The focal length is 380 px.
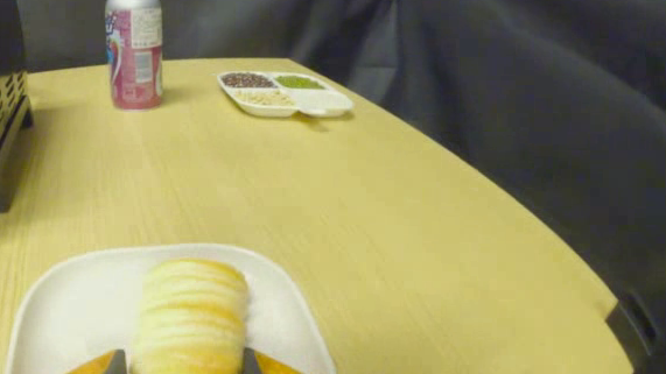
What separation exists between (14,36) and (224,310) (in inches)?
12.89

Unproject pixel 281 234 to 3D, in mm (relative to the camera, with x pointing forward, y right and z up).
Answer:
(251, -34, -36)

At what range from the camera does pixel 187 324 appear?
0.125 metres

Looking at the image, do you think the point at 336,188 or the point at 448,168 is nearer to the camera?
the point at 336,188

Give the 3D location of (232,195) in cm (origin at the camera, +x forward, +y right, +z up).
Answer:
(27.8, -7.5, -0.7)

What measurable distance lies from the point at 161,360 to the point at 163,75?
52.6 cm

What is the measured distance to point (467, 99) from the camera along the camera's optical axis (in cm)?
69.5

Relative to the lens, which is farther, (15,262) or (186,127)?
(186,127)

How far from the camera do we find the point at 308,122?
438 mm

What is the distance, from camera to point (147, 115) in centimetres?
37.5

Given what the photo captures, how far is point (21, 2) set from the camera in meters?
0.400

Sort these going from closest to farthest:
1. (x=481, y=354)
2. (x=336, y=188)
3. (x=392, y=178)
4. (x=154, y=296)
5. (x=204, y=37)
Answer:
(x=154, y=296)
(x=481, y=354)
(x=336, y=188)
(x=392, y=178)
(x=204, y=37)

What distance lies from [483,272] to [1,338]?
0.313 metres

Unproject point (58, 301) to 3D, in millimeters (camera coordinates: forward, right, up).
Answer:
(140, -127, -64)

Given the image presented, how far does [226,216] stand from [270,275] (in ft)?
0.270

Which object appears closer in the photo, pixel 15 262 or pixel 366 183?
pixel 15 262

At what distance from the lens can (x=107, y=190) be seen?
242mm

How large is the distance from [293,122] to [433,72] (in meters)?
0.438

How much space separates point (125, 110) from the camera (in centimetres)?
37.6

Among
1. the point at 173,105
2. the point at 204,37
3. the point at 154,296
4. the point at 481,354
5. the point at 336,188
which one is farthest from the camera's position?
the point at 204,37

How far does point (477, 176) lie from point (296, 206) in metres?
0.249

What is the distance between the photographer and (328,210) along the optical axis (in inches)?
11.42

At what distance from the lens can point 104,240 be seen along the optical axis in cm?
19.8
